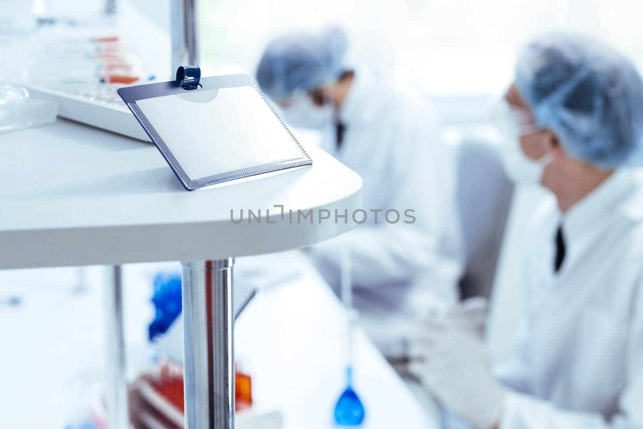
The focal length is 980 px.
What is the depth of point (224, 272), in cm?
100.7
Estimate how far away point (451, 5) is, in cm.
297.1
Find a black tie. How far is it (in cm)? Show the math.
Position in the image: (559, 249)
Edges: (557, 272), (561, 225)
Size in pixels = √((561 − 557)² + (272 − 225)²) = 47 px
Actual size ≈ 9.0 cm
Distance = focal length × actual size / size in pixels = 980 × 9.0 / 47 = 187.7 cm
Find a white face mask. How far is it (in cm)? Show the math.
Position in the image: (512, 147)
Edges: (501, 99), (532, 184)
Size in pixels = √((532 − 501)² + (184 − 99)²) = 90 px
Actual size ≈ 17.9 cm
Distance = focal length × actual size / size in pixels = 980 × 17.9 / 90 = 194.9 cm
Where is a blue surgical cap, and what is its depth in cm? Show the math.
Position in the image: (301, 62)
Edges: (257, 81), (345, 42)
Size in pixels = √((345 − 257)² + (81 − 42)²) = 96 px
Actual size ≈ 23.5 cm
Distance = focal length × actual size / size in pixels = 980 × 23.5 / 96 = 239.9 cm
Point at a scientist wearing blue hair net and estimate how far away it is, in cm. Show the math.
Position in the image: (385, 171)
Edges: (318, 33), (406, 352)
Size in pixels = √((406 − 318)² + (352 − 33)²) = 331 px
Actual size ≈ 80.4 cm
Distance = focal length × actual size / size in pixels = 980 × 80.4 / 331 = 238.0 cm
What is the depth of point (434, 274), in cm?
233.2
